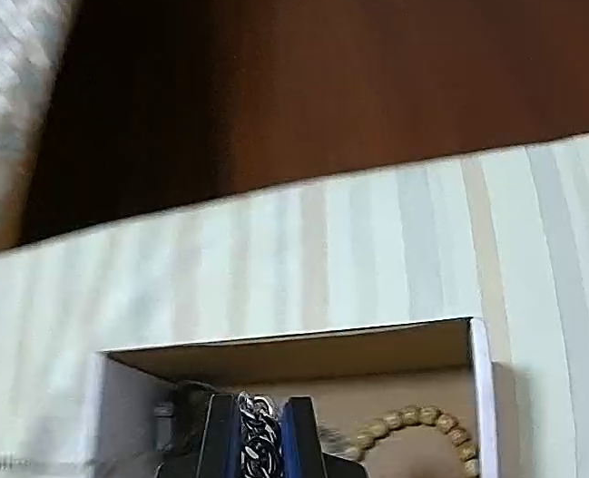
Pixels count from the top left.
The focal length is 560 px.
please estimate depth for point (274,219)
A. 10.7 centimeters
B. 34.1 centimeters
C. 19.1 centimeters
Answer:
B.
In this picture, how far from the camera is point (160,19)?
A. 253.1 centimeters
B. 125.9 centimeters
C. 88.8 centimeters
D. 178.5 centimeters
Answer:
B.
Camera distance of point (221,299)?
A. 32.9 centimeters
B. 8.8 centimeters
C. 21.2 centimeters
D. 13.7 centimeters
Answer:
A.
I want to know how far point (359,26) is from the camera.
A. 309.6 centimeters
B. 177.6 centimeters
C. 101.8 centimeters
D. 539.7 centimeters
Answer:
C.
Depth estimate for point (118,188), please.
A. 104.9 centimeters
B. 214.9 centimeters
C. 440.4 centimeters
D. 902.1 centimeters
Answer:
A.
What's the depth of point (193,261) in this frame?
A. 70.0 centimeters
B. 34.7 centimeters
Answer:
B.
